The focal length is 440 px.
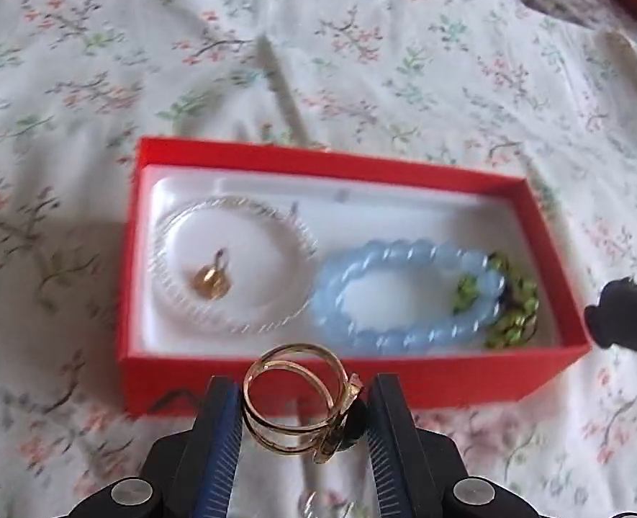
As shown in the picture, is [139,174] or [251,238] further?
[251,238]

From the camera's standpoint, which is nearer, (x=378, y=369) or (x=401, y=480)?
(x=401, y=480)

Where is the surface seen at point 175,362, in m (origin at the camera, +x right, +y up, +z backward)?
(-0.041, -0.030, -0.148)

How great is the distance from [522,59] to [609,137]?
0.395ft

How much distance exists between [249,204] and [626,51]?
513 millimetres

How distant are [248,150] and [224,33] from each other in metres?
0.20

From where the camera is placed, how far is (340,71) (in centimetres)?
37.3

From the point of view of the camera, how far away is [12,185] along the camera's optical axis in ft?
0.72

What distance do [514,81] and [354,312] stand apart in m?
0.35

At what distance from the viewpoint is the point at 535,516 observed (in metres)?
0.07

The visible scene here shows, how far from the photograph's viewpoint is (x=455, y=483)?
0.08 meters

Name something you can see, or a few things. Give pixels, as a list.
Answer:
- clear bead bracelet (237, 266)
- gold ring (301, 399)
- blue bracelet (395, 298)

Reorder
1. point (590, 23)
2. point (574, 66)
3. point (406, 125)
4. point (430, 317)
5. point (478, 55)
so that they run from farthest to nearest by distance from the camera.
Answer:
1. point (590, 23)
2. point (574, 66)
3. point (478, 55)
4. point (406, 125)
5. point (430, 317)

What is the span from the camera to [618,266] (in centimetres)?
32.5

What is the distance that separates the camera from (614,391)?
258 millimetres

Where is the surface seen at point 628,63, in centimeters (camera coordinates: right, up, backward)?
(34.9, 21.6, -49.0)

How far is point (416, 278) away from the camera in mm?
217

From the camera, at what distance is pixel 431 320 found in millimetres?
205
